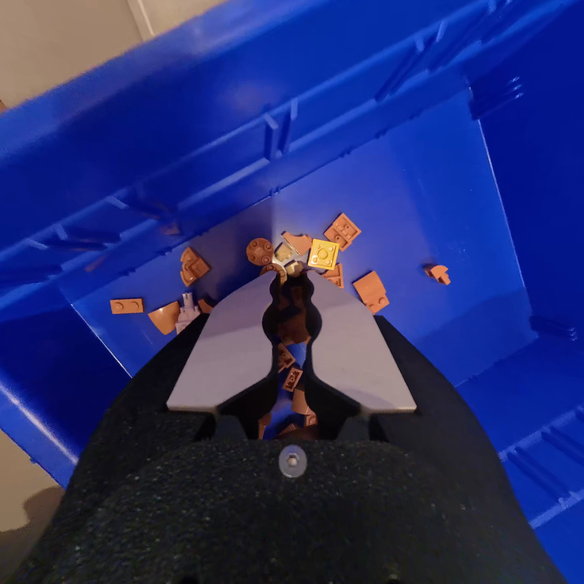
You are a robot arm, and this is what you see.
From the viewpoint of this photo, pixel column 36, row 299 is 101 mm away.
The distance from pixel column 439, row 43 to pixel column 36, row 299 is 173 mm.
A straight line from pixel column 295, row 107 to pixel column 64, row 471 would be 165 mm long.
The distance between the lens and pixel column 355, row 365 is 75 mm.
